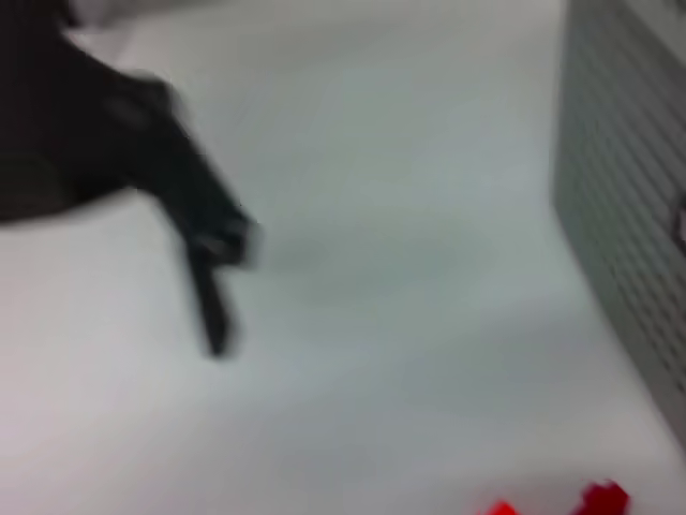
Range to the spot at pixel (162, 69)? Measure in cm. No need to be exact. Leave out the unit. 53
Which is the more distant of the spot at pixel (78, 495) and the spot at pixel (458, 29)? spot at pixel (458, 29)
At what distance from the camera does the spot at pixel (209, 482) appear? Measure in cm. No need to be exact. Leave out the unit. 31
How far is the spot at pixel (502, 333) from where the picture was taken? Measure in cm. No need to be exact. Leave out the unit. 34
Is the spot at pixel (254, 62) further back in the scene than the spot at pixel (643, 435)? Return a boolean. true
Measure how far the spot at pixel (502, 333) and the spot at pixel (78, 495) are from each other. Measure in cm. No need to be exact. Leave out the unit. 22
